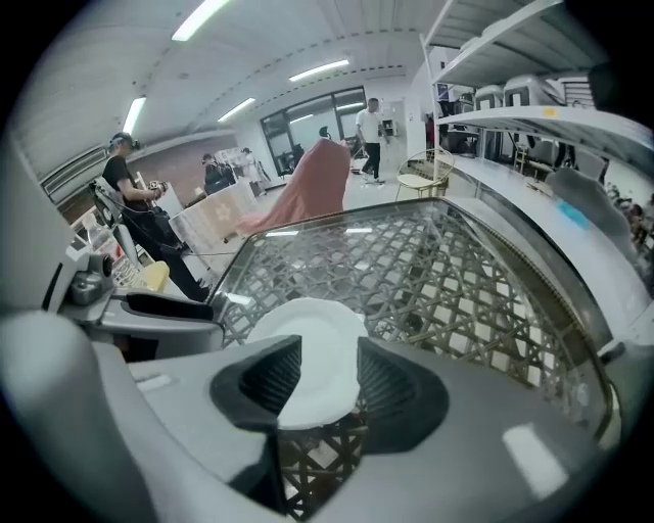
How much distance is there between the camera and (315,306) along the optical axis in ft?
0.651

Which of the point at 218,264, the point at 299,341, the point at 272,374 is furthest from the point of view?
the point at 218,264

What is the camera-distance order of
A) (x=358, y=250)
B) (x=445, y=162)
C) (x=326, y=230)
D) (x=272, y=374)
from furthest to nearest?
(x=445, y=162) → (x=326, y=230) → (x=358, y=250) → (x=272, y=374)

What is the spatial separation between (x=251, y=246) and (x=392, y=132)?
5220mm

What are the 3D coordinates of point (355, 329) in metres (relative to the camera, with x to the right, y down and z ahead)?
(0.028, 0.064, 0.144)

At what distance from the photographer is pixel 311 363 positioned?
13.7cm

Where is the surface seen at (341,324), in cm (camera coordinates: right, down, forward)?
(1.6, 6.0, 15.0)

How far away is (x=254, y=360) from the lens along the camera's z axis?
64 millimetres

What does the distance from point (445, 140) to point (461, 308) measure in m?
5.650

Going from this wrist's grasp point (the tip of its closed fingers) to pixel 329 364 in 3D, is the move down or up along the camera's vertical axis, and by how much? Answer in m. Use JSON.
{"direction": "down", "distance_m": 0.042}

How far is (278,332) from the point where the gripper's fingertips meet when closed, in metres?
0.105

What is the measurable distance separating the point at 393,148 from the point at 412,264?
17.039 feet

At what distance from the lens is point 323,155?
54.0cm

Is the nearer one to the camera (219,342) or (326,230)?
(219,342)

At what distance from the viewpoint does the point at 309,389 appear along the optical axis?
0.123 m

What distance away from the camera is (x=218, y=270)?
160.8 centimetres

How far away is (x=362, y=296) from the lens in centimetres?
22.3

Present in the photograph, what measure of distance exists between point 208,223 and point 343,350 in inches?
68.49

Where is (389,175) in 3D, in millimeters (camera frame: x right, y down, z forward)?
(1712, -2400, 3656)

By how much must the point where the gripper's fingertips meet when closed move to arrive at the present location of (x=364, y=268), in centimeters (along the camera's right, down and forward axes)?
(7.4, -4.7, 15.9)

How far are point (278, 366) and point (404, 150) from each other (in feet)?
17.831

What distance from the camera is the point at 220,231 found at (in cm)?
143.2

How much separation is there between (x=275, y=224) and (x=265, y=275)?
0.540m

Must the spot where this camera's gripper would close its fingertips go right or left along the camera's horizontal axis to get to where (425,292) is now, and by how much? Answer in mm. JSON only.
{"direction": "right", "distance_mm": 152}

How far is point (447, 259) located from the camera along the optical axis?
23.2cm

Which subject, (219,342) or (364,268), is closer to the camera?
(219,342)

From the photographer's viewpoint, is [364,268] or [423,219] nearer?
[364,268]
